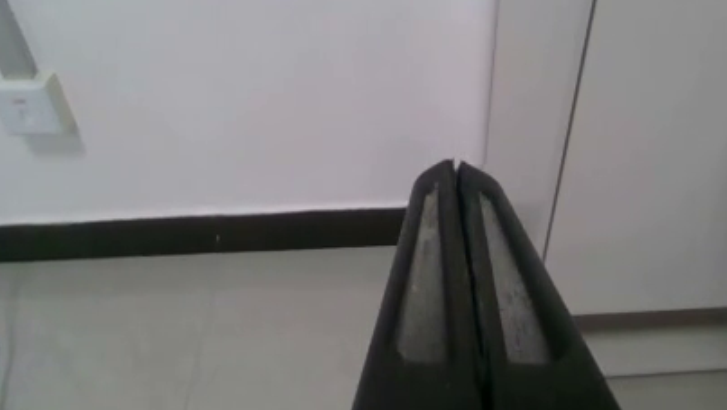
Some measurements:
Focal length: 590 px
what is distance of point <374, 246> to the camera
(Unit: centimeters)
78.6 centimeters.
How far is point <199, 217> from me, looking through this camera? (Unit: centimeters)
74.9 centimeters.
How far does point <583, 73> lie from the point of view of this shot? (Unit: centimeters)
38.9 centimeters.
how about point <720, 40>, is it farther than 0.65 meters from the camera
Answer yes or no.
No.
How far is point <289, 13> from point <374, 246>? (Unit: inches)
12.6 inches.
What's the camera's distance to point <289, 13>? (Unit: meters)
0.606 meters.
